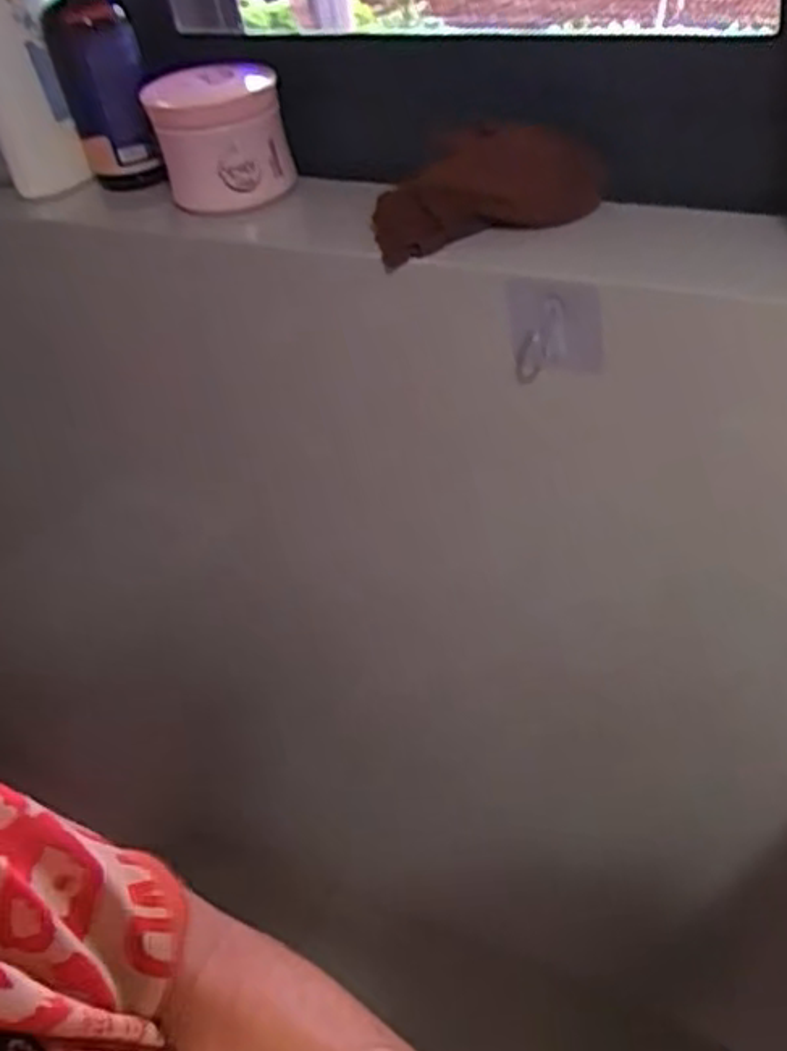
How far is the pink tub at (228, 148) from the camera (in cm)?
72.6
